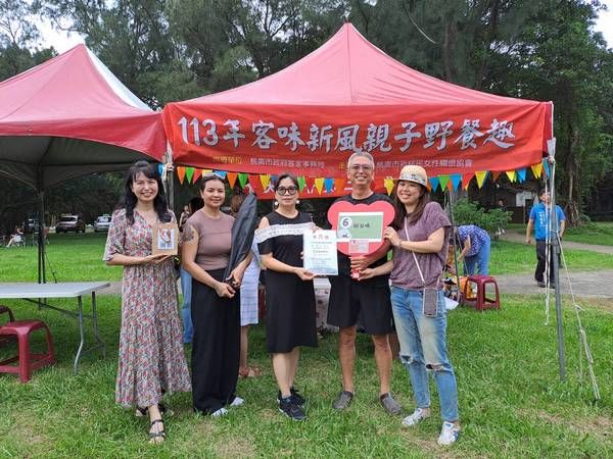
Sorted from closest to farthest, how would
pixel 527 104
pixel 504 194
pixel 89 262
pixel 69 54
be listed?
pixel 527 104
pixel 69 54
pixel 89 262
pixel 504 194

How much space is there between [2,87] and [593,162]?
2746 centimetres

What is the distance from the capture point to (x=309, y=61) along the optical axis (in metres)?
4.89

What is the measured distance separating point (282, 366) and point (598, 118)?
84.0ft

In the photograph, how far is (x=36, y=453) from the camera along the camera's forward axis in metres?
3.02

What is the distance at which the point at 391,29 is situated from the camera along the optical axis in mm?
15750

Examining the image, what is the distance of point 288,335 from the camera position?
3.37 metres

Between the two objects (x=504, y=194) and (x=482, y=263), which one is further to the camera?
(x=504, y=194)

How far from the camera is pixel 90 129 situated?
12.3ft

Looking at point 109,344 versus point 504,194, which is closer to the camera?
point 109,344

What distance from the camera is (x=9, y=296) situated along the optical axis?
427cm

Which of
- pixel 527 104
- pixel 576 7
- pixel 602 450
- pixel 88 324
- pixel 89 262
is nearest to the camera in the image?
pixel 602 450

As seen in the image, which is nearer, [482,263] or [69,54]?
[69,54]

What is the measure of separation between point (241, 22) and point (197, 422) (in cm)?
1852

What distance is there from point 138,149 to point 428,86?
2596mm

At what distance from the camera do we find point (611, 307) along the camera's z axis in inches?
280

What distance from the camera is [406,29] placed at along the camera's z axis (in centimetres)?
1569

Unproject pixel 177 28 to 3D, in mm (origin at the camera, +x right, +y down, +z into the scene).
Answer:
(-4872, -7607, 18312)

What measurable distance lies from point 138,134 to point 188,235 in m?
1.00

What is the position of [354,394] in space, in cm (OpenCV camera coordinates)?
(37, 128, 378)

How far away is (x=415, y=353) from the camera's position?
10.4 ft

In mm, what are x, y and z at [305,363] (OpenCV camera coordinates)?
(-5, 1287, 4652)

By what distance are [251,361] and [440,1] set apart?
45.1 feet
